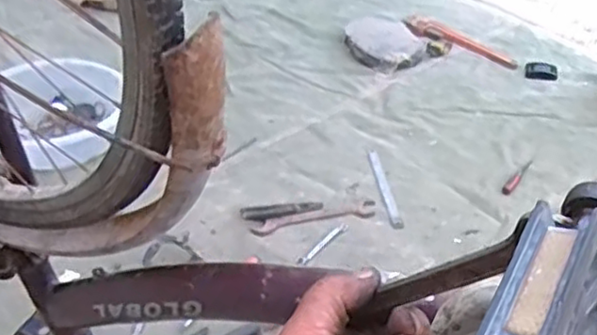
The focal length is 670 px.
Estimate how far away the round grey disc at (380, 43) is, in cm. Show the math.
Edges: (344, 31), (425, 48)
Actual size ≈ 22.3 cm
Apparent size = √((425 - 344)² + (48 - 31)²) = 83 px
Distance = focal length × actual size / apparent size = 670 × 22.3 / 83 = 180.0 cm
